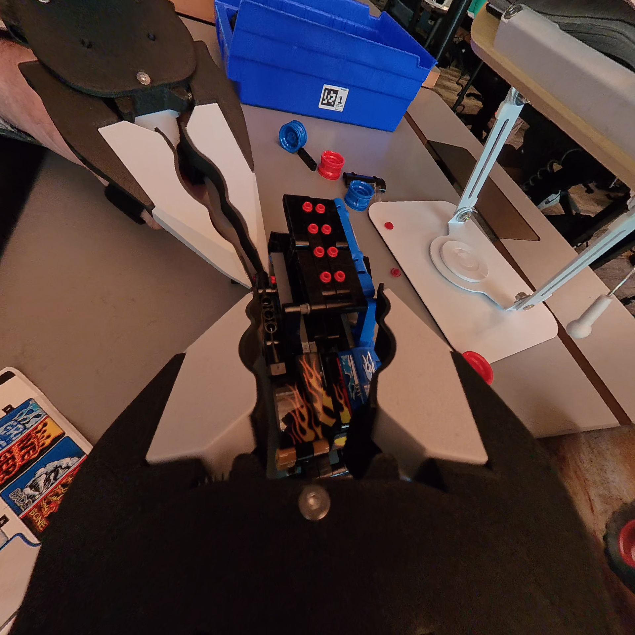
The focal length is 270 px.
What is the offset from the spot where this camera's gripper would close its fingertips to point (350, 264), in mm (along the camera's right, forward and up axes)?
(18, -2, 15)

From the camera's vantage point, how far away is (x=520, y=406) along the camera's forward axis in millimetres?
237

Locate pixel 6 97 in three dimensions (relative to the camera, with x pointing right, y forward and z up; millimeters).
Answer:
(-169, 145, 119)

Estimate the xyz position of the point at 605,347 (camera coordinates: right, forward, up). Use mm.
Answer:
(341, 316, -35)

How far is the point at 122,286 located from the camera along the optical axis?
7.74 inches

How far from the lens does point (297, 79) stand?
1.206 feet

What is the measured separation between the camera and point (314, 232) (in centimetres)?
15.2

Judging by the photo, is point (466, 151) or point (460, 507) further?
point (466, 151)

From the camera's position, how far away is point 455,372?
0.083 metres

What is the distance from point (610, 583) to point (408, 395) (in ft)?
0.764

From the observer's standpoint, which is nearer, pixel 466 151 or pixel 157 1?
pixel 157 1

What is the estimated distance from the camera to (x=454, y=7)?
0.737 m

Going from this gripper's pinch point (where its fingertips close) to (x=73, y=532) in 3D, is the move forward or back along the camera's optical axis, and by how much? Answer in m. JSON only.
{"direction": "back", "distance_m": 0.104}

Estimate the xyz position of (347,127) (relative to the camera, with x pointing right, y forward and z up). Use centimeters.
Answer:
(5.0, 43.6, 31.1)

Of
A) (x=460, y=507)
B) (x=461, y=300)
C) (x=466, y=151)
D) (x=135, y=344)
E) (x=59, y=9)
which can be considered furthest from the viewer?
(x=466, y=151)

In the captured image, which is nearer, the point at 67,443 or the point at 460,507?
the point at 460,507

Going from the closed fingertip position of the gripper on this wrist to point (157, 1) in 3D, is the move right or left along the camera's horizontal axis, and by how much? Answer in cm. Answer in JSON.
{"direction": "left", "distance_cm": 8.2}

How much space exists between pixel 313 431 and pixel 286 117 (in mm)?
446

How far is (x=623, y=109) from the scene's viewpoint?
147mm

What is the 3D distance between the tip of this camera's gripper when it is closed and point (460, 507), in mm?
118

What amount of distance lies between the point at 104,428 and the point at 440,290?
0.300m

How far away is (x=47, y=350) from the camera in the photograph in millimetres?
163

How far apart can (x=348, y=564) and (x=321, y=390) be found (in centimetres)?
9.0

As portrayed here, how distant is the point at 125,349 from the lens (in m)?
0.175

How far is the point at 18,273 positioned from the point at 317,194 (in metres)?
0.273

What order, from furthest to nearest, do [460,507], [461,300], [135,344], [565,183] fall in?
[565,183] > [461,300] > [135,344] > [460,507]

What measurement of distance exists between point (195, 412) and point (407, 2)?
2.923 meters
